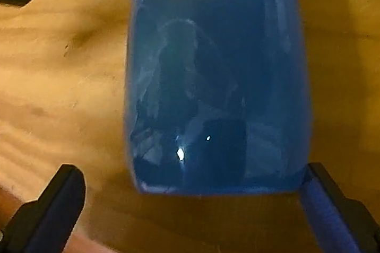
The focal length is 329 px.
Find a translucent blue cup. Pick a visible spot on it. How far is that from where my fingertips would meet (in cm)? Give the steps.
Where the fingertips would meet: at (196, 170), depth ≈ 12.9 cm
Translucent blue cup: at (217, 56), depth ≈ 9.8 cm
Forward = object depth - fingertip depth = 9.8 - 12.9 = -3.1 cm
Right of the fingertips ≈ 0.6 cm
Down from the fingertips ≈ -4.4 cm
Distance = √(forward² + right² + down²) = √((-3.1)² + 0.6² + (-4.4)²) = 5.4 cm
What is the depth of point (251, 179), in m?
0.091
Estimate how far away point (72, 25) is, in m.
0.206
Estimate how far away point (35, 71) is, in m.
0.205
